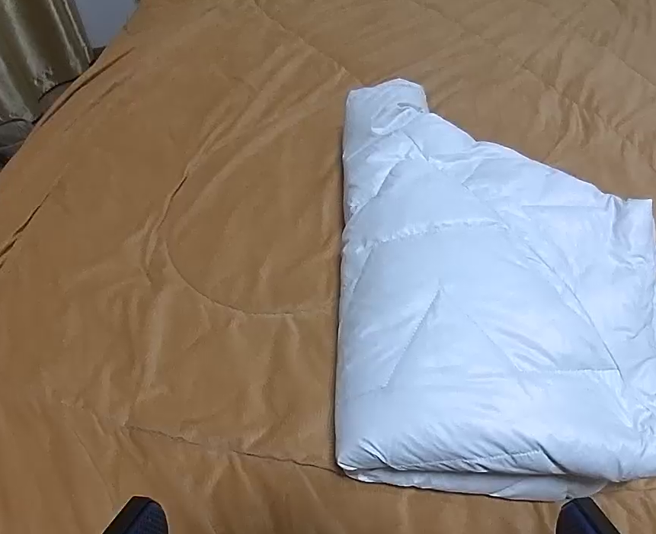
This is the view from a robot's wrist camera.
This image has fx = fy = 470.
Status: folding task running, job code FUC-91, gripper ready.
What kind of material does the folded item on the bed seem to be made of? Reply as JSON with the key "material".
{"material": "quilted padded fabric"}
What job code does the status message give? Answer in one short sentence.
The job code is FUC-91.
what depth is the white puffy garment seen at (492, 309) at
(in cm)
33.8
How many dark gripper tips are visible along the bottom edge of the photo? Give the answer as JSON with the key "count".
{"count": 2}
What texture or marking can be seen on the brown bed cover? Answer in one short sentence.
It has curved and straight stitched lines, along with some wrinkles.
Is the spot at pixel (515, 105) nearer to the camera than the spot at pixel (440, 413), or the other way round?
spot at pixel (440, 413)
